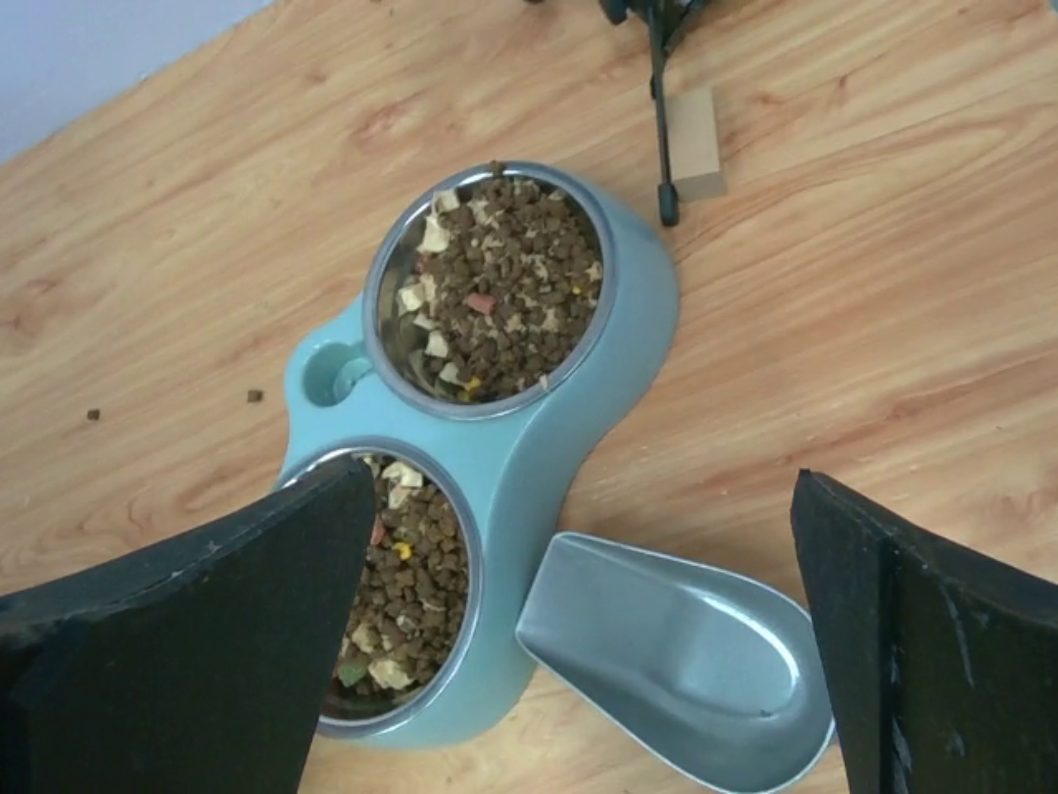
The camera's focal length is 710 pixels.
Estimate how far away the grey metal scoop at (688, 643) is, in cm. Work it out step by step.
True size: about 7.9 cm
Edge pixels: (640, 741), (725, 571)
Apparent size = sqrt((725 - 640)^2 + (741 - 571)^2) = 190 px
Distance = focal length * true size / apparent size = 710 * 7.9 / 190 = 29.5 cm
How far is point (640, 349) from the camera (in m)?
0.342
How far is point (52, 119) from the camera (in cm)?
55.2
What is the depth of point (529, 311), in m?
0.347
